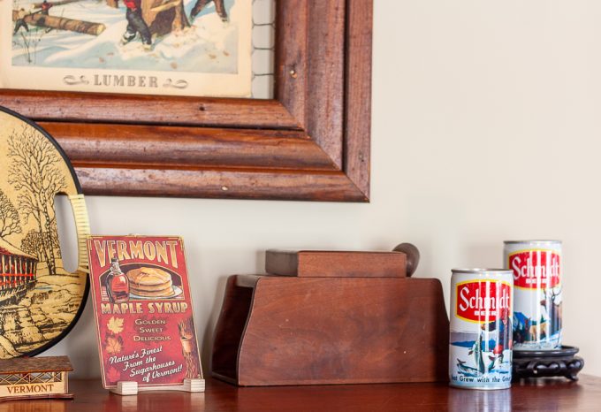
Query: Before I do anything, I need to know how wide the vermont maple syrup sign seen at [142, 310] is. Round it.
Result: 0.1 m
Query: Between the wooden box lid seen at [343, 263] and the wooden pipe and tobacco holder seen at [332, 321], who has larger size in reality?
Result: The wooden pipe and tobacco holder
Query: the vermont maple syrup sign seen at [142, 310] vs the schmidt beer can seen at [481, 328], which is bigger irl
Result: The vermont maple syrup sign
